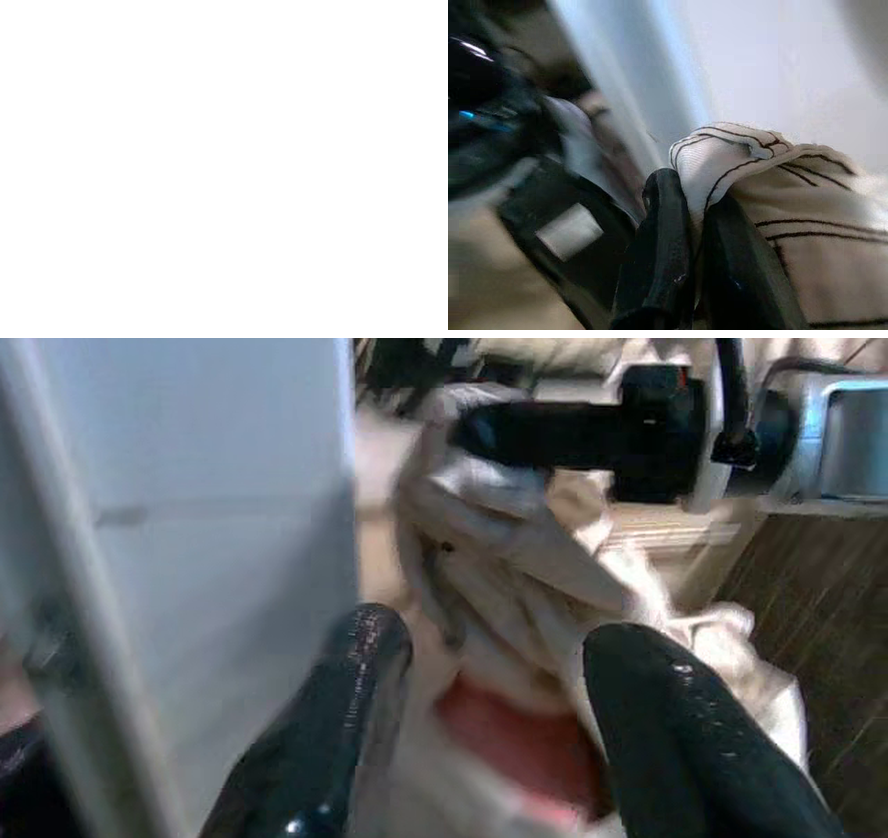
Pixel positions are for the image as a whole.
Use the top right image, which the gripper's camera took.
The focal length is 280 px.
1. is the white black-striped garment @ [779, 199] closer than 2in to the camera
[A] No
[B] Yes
[A] No
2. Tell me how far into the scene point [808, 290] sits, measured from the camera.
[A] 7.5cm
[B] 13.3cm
[A] 7.5cm
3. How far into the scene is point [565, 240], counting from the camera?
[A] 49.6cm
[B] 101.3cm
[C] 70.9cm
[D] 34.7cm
[D] 34.7cm
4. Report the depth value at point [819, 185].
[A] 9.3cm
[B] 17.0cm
[A] 9.3cm
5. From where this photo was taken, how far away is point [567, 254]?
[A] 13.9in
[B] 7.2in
[A] 13.9in
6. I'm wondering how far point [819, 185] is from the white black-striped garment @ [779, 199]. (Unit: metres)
0.018m
